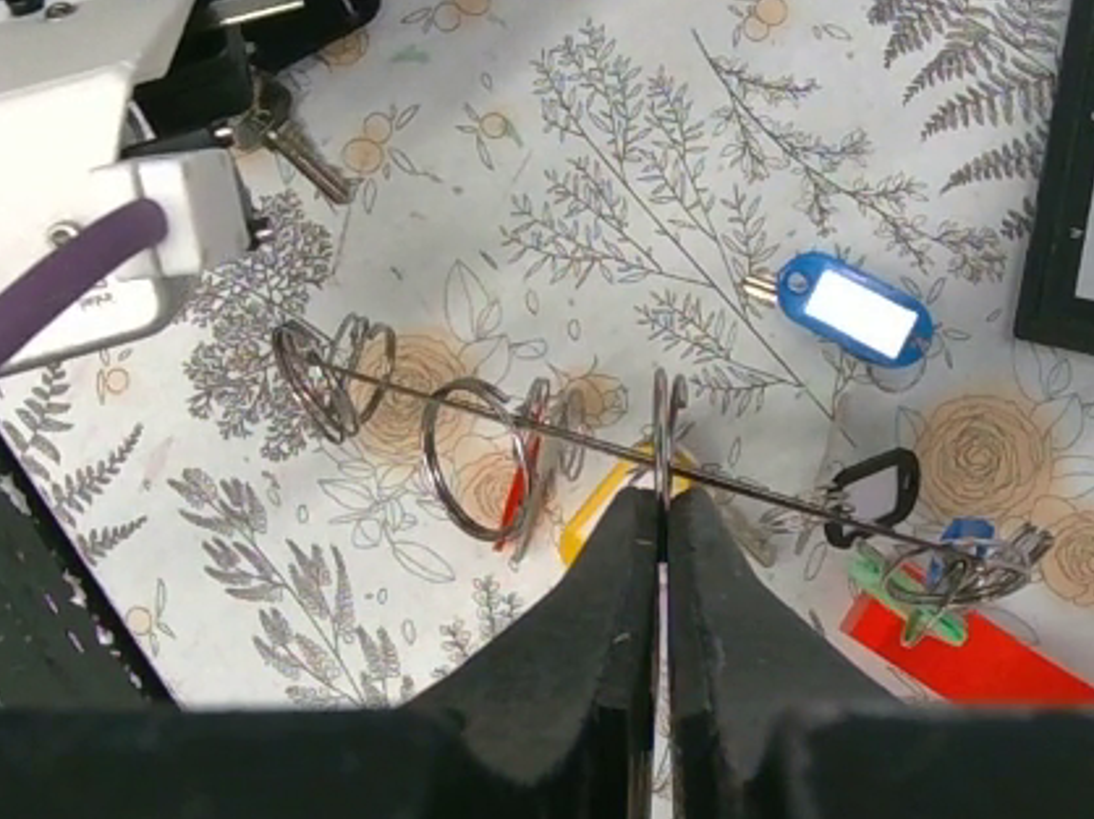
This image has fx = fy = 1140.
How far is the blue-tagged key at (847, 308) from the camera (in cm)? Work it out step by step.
True size ~ 5.0 cm
Opposite edges: (775, 272), (927, 348)
Size in pixels = sqrt((927 - 775)**2 + (348 - 272)**2) = 170 px
Depth = focal length * true size / size in pixels = 1140 * 5.0 / 170 = 33.5 cm
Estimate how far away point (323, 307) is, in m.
0.35
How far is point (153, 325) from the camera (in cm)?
19.1
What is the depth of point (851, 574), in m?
0.33
